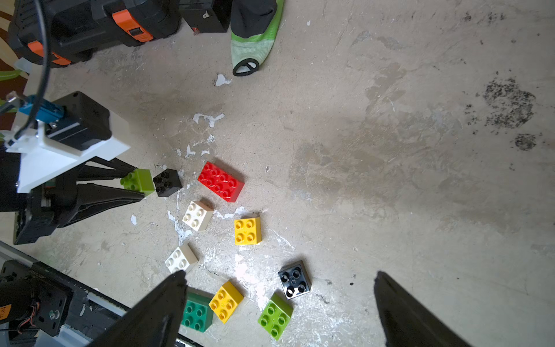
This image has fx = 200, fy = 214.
**Suppose the image is rotated 180 degrees. Which of the white brick at [199, 213] or the yellow brick at [224, 302] would end up nearer the bottom edge?**
The white brick

**Which of the yellow brick at [224, 302] or the white brick at [199, 213] has the larger y coordinate if y increases upward in the image?**
The white brick

